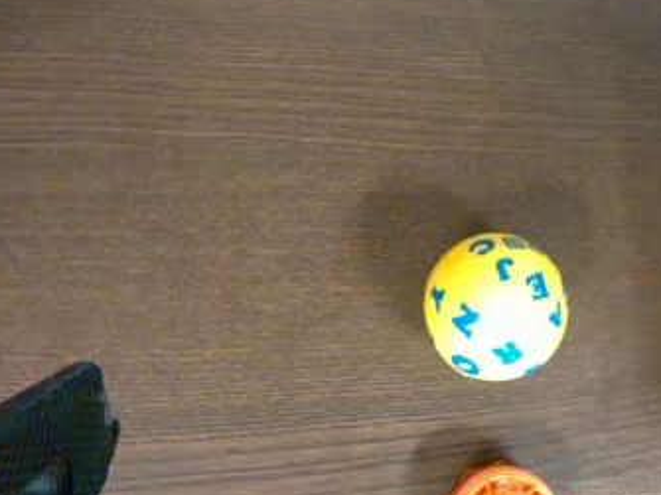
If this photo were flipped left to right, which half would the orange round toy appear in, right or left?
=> Left
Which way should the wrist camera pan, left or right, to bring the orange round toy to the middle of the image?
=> Right
